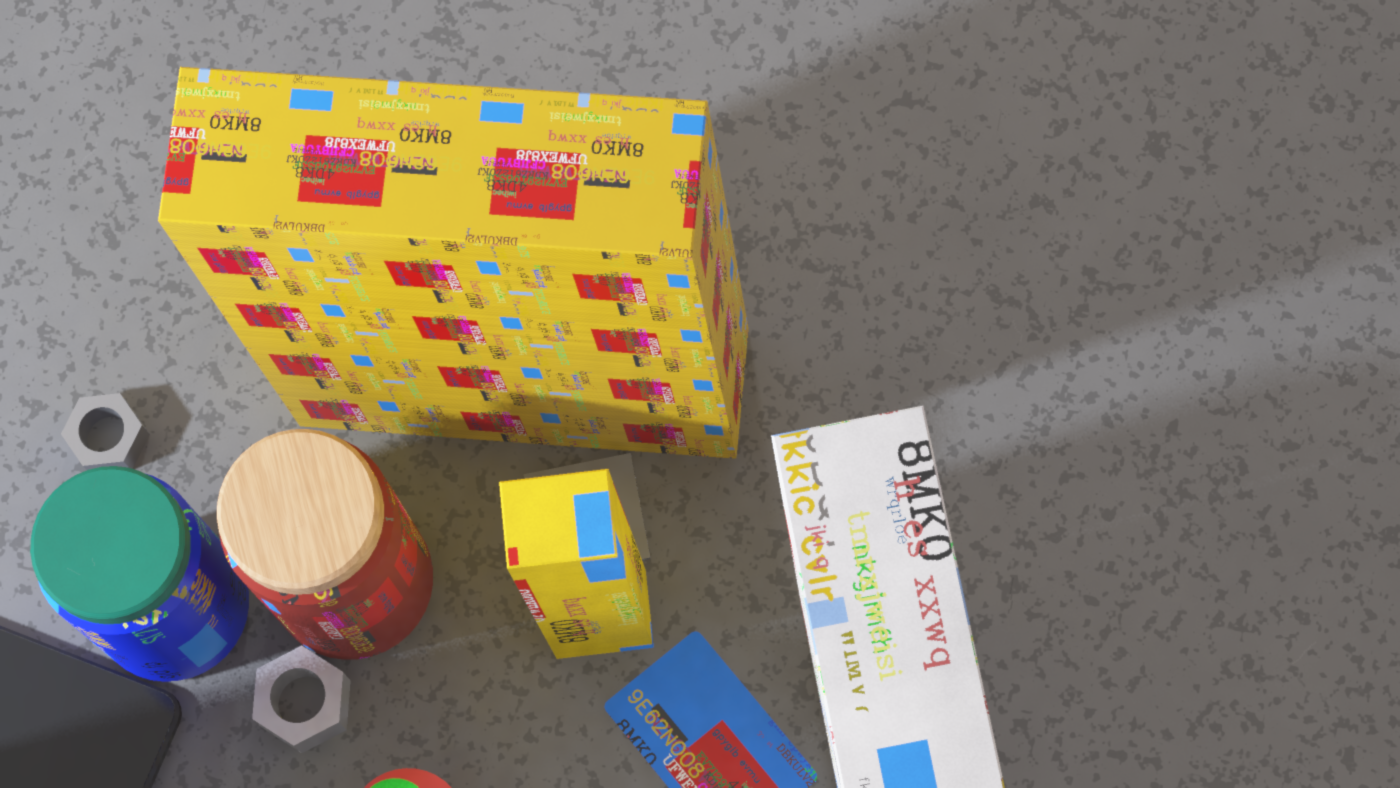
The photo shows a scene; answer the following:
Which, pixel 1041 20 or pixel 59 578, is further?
pixel 1041 20

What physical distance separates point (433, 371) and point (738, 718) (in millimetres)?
209

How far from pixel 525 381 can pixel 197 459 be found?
7.62 inches

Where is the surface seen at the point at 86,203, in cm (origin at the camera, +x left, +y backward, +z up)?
(28.5, -157.3, 8.9)

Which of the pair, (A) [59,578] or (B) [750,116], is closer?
(A) [59,578]

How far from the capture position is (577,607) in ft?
4.604

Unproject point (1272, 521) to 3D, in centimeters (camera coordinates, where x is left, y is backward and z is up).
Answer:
(-25.3, -149.5, -5.6)

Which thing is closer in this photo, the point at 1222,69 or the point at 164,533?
the point at 164,533

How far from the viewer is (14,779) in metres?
1.493

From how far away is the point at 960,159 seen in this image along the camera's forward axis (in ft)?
5.086

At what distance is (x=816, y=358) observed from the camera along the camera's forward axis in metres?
1.529

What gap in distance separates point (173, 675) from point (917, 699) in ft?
1.434

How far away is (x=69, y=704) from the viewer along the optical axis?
150.0 cm

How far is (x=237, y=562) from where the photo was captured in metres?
1.376

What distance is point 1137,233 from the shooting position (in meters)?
1.535

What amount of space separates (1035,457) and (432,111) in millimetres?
379

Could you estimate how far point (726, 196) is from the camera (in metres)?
1.553
